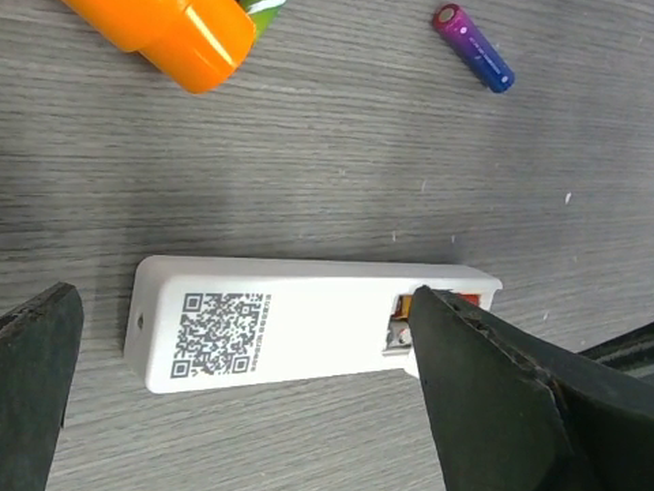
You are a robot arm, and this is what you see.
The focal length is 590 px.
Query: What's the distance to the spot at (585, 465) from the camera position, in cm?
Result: Close to 7.8 cm.
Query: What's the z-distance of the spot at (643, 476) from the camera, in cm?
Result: It's 6.7 cm away.
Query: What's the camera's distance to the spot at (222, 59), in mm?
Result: Approximately 138 mm.
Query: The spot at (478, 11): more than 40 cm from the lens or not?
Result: No.
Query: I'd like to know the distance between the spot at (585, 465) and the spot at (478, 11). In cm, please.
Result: The distance is about 18.7 cm.
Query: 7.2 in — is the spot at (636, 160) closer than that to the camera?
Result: No.
